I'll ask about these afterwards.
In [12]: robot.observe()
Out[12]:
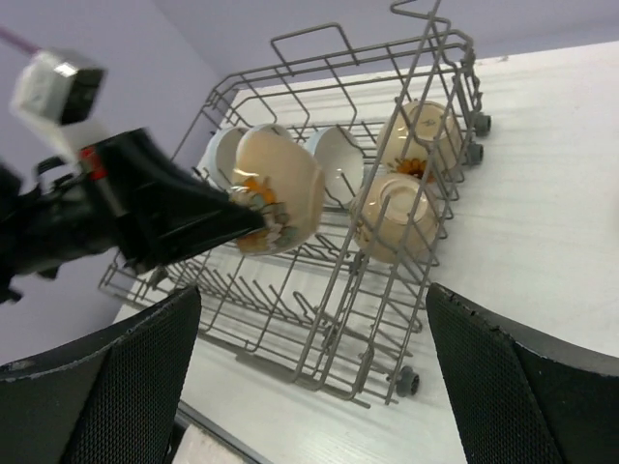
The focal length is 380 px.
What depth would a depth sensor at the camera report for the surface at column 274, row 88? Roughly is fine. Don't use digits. nine hundred one millimetres
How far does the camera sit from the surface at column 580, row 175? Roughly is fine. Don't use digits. four hundred sixty-seven millimetres
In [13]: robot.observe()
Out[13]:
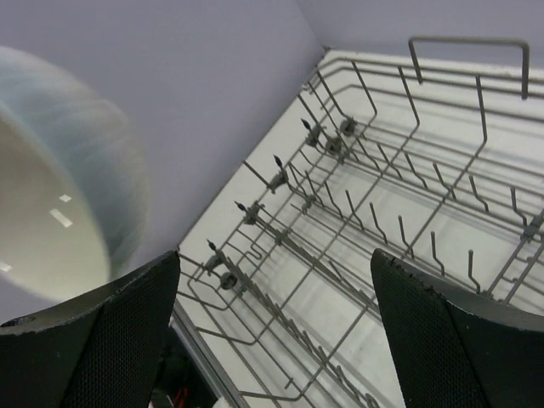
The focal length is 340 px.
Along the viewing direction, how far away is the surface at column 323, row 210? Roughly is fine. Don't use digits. six hundred four millimetres
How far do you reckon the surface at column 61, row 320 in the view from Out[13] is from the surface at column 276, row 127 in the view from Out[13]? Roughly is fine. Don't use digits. seven hundred seventy millimetres
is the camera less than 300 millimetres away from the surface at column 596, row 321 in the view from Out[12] nope
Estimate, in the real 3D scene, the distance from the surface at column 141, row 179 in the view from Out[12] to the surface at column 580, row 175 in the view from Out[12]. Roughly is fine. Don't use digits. four hundred ninety-four millimetres
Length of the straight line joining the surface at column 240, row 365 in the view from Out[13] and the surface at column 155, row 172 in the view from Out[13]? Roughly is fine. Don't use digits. four hundred forty-seven millimetres
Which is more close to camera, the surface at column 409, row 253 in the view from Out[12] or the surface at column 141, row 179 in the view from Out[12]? the surface at column 141, row 179 in the view from Out[12]
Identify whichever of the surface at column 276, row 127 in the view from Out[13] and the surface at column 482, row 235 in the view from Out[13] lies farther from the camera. the surface at column 276, row 127 in the view from Out[13]
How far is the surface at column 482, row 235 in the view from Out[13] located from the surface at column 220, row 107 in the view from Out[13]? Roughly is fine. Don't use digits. five hundred ninety-seven millimetres
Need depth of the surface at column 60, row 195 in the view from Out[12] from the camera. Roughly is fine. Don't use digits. two hundred seventy-three millimetres
